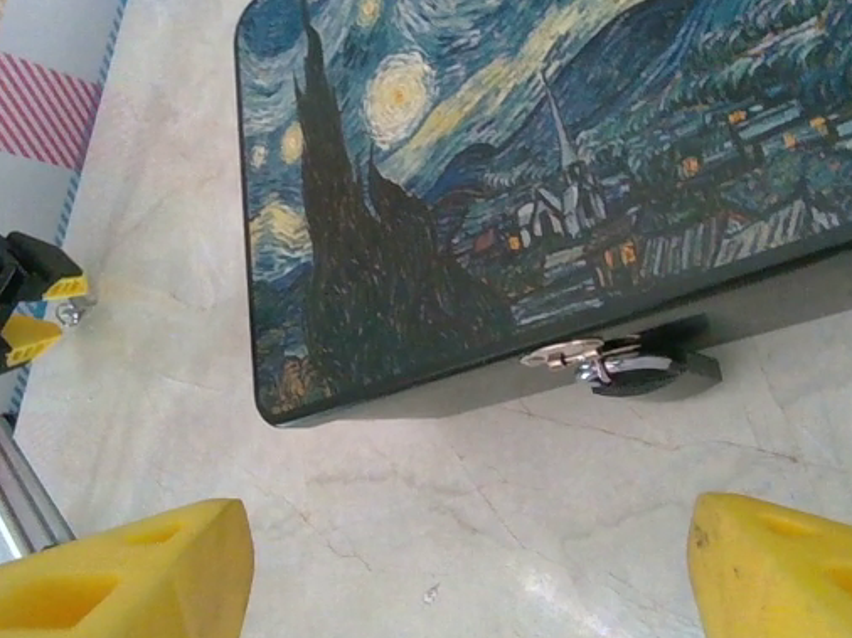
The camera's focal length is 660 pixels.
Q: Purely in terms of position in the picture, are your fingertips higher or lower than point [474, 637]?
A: higher
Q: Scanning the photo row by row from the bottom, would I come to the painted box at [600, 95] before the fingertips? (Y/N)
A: N
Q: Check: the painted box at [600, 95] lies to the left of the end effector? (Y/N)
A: N
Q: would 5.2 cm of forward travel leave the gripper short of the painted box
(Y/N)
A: Y
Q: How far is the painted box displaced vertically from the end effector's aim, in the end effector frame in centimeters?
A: up 4.2
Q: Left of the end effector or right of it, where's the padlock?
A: right
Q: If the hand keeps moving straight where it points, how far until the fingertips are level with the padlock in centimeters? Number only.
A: 9.1
